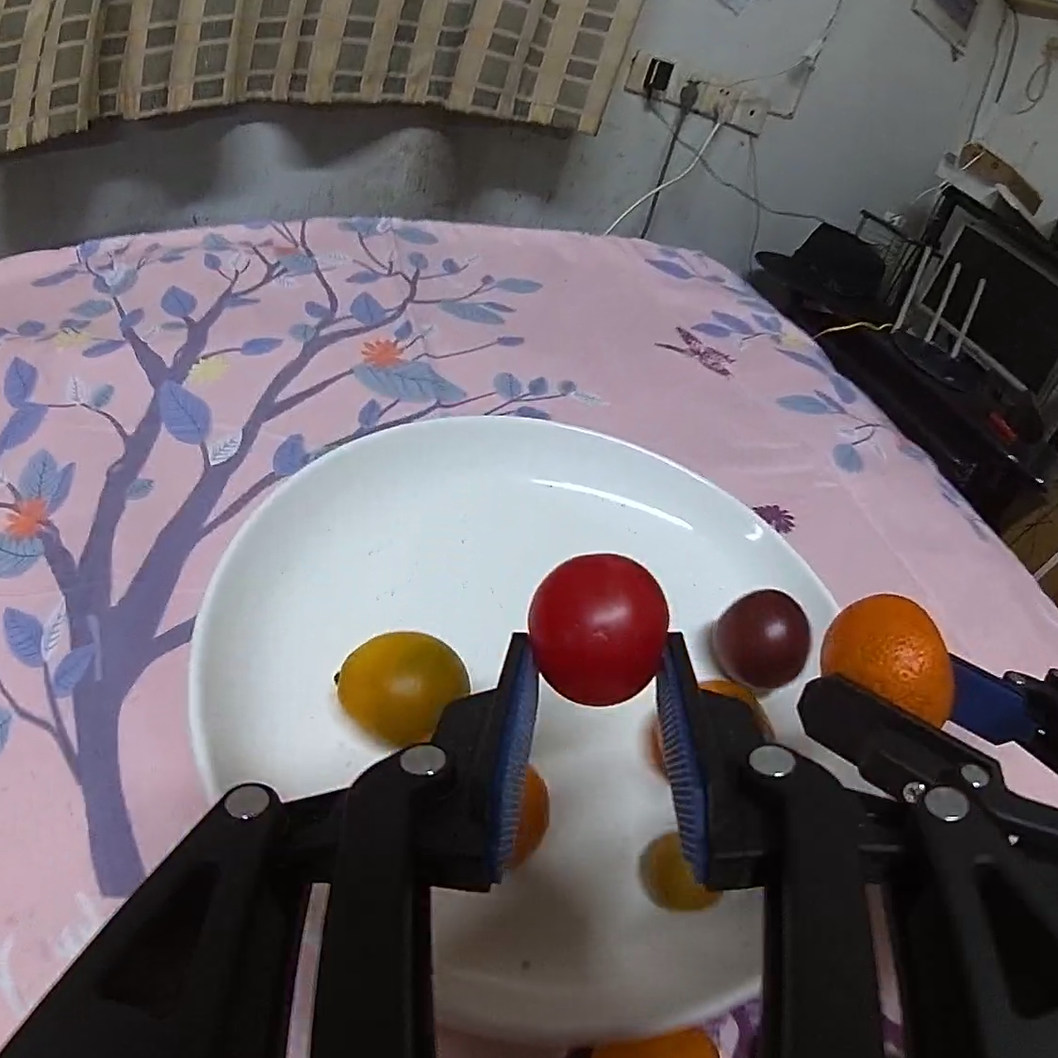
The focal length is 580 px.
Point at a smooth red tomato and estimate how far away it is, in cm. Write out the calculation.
Pixel: (598, 640)
Endpoints: (598, 553), (598, 706)
Size in pixels = 706 − 553 = 153 px
Real size ≈ 3.1 cm
Distance = focal length × real size / size in pixels = 580 × 3.1 / 153 = 11.8 cm
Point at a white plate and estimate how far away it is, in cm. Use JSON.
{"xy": [376, 549], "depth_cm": 22.2}
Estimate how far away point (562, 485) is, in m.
0.277
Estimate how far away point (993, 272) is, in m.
1.089
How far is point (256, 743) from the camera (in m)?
0.145
